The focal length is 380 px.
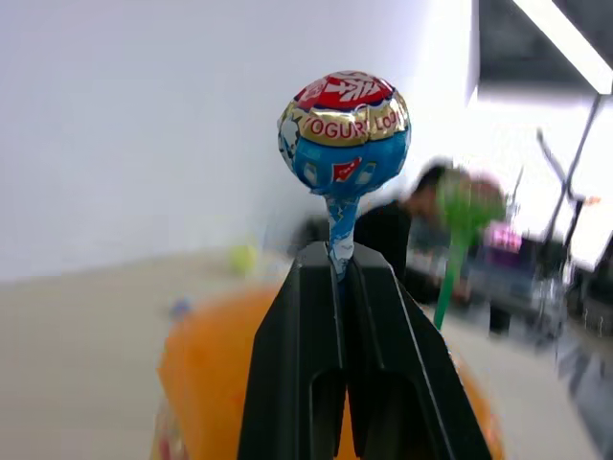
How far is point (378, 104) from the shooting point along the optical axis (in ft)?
0.28

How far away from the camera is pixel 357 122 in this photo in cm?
8.2

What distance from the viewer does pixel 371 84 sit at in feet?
0.29

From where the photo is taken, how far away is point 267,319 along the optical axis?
0.227 ft

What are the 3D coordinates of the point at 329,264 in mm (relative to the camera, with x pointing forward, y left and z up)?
(82, -5, -7)

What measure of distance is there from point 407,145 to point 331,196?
0.85 inches

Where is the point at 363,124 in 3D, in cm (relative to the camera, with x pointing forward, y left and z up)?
(8.2, -1.2, 2.3)

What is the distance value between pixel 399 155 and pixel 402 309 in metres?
0.04

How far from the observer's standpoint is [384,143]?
83mm

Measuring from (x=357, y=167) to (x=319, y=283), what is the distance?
27 mm

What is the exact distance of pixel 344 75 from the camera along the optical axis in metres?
0.09

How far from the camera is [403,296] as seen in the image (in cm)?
7.3

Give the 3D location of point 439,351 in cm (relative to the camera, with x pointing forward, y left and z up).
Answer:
(6.3, -2.2, -2.0)

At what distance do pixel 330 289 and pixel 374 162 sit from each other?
0.03m

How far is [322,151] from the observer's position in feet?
0.27

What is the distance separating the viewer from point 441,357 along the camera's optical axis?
6.2 cm
